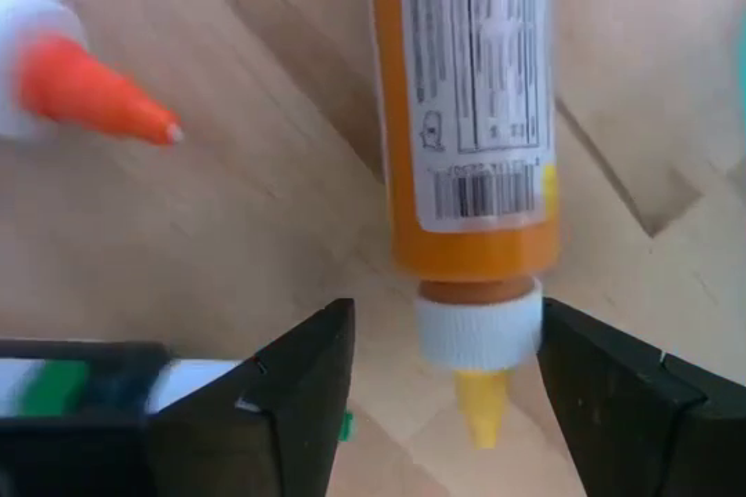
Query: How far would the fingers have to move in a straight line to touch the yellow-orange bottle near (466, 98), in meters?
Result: 0.06
